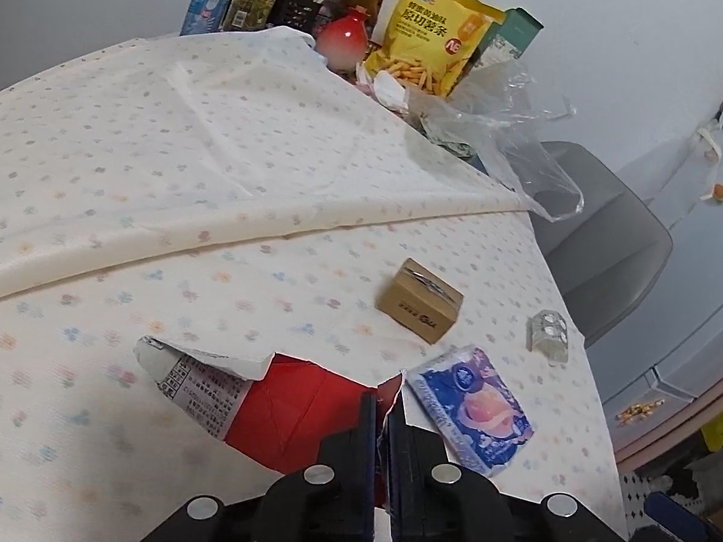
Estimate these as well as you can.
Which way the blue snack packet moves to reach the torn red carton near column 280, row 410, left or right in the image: left.
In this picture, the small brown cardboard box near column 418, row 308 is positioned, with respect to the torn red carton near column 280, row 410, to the right.
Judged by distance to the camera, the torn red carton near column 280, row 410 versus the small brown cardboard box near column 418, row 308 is closer.
